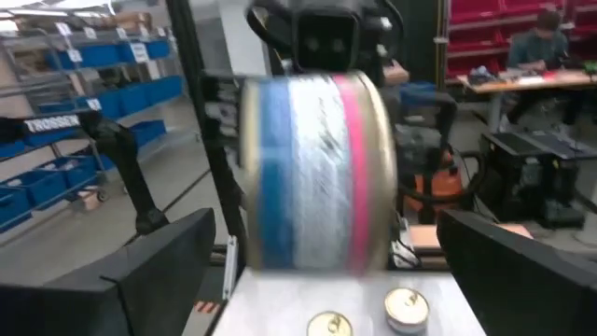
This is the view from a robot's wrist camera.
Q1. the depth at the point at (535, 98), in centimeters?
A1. The point at (535, 98) sits about 296.7cm away.

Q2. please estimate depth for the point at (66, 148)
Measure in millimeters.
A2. The camera is 3487mm from the point at (66, 148).

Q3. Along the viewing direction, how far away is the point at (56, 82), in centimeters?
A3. Looks like 335.9cm.

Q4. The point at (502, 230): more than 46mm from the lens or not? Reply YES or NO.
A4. YES.

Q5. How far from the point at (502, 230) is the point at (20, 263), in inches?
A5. Roughly 136.2in.

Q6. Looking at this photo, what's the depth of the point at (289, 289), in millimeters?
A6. Close to 731mm.

